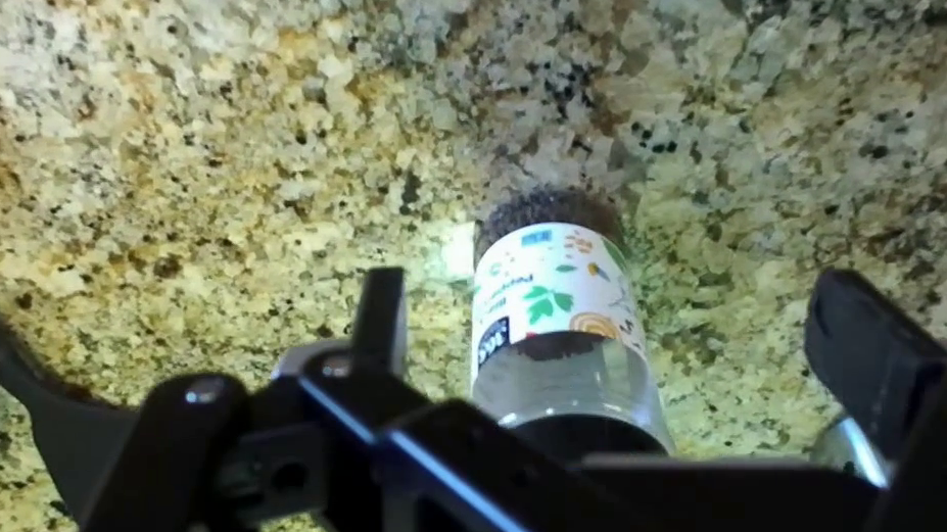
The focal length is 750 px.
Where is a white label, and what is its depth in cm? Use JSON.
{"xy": [551, 270], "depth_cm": 28.2}
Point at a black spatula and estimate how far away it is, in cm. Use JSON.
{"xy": [79, 428], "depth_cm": 41.3}
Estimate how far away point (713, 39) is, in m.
0.291
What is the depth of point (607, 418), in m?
0.224
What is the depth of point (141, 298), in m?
0.370
